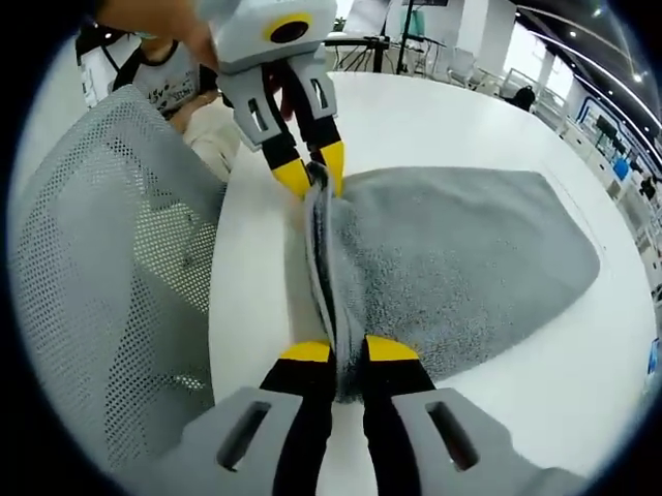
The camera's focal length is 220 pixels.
[request] does the camera sit more than 29 cm from the spot at (341,86)
Format: JSON
[reply] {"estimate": true}
[request] Estimate how far from the lens the towel near (455,268) is. Report lengths in centimetres. Format: JSON
[reply] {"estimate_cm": 15}
[request] What depth does the camera see the spot at (505,191) at? Report lengths in centimetres. Format: JSON
[reply] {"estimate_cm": 20}
[request] i need the depth for the spot at (481,91)
Report lengths in centimetres. Format: JSON
[reply] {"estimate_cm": 218}
[request] I wonder if the spot at (464,354) is further away from the camera than the spot at (357,193). Format: JSON
[reply] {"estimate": false}
[request] How far is the spot at (456,322) from where the picture was taken? Report lengths in centimetres. Format: JSON
[reply] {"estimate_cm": 12}
